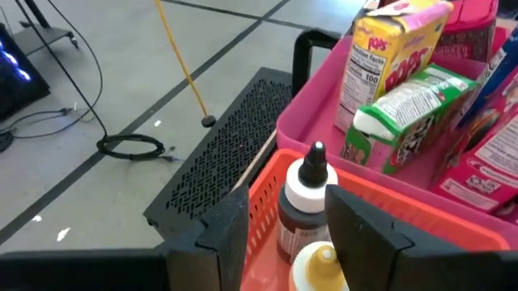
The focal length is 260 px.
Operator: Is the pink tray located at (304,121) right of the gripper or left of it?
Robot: right
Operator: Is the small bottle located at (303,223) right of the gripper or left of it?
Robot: right
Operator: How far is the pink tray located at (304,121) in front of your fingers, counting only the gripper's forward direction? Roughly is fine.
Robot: 154 millimetres
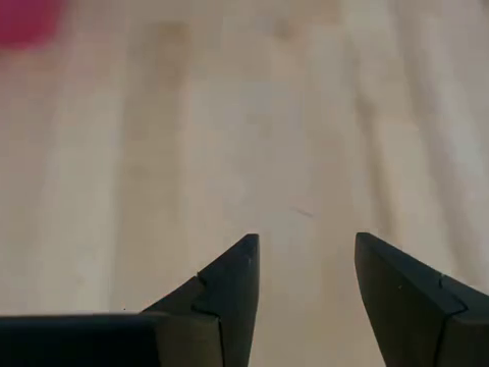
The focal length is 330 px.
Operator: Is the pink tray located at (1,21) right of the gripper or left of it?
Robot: left
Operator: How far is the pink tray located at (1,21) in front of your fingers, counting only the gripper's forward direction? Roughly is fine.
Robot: 184 millimetres
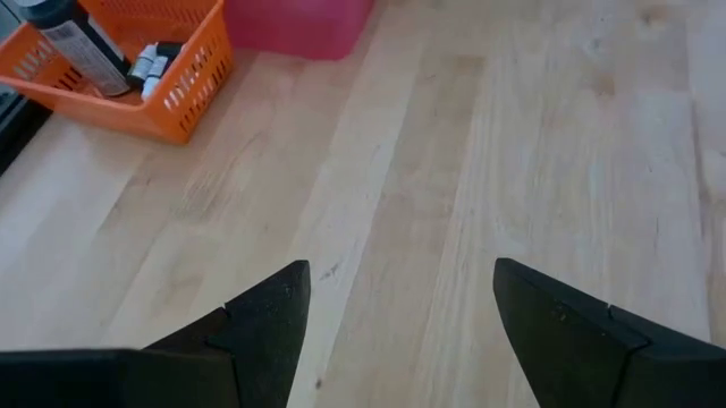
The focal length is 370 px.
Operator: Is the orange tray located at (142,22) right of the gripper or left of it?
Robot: left
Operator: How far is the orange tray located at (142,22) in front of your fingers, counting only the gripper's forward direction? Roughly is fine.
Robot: 251 millimetres
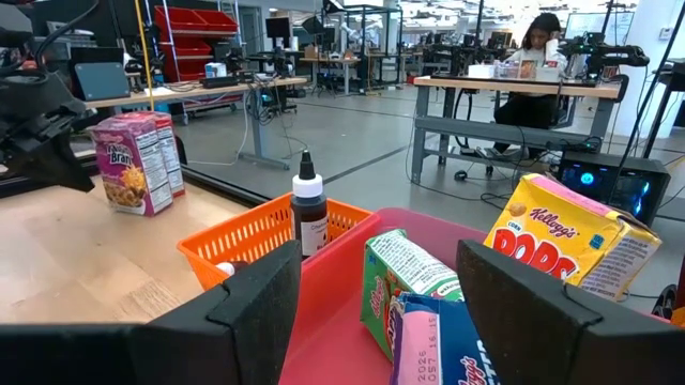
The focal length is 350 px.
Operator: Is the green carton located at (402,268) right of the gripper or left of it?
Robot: right
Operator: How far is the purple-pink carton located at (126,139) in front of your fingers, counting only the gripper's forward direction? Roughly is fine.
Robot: 329 millimetres
